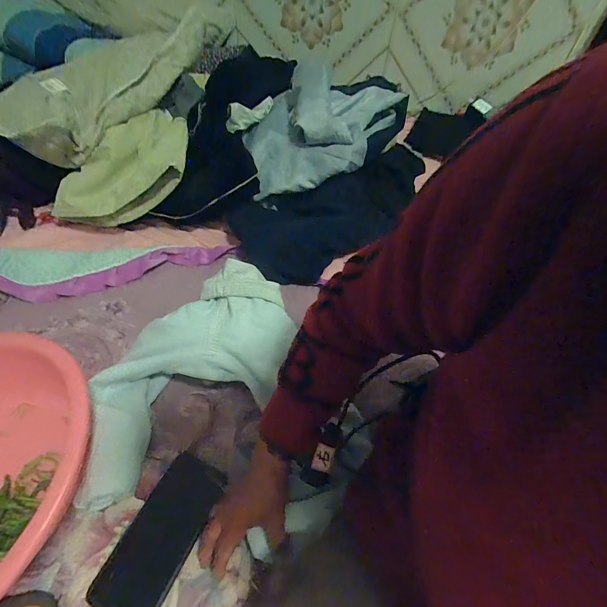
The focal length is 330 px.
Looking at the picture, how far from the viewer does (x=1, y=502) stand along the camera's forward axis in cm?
39.7

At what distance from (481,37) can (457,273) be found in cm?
117.3

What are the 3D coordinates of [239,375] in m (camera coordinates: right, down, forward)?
(-0.091, 0.103, 0.468)

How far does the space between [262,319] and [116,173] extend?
0.475 metres

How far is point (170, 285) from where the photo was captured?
66.2 cm

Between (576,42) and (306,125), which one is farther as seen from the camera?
(576,42)

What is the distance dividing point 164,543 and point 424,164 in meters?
1.060

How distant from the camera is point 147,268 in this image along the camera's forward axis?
66.5cm

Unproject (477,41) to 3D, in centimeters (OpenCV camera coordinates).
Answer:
(56.1, -84.4, 106.1)

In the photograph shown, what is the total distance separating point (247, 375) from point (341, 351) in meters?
0.183

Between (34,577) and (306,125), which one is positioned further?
(306,125)

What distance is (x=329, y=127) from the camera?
2.414 ft

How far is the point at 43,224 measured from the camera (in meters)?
0.770

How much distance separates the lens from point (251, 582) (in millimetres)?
372

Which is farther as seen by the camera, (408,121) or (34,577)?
(408,121)

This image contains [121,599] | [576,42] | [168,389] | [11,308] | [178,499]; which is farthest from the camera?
[576,42]

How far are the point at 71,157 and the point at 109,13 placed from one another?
67.7 centimetres

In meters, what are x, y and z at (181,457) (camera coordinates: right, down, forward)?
(-0.170, 0.215, 0.461)

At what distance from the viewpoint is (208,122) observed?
74.3cm

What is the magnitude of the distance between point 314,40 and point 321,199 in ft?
2.550

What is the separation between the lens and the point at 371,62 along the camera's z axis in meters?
1.173

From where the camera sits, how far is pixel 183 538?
405mm

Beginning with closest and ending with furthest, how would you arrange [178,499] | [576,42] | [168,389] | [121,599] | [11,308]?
1. [121,599]
2. [178,499]
3. [168,389]
4. [11,308]
5. [576,42]
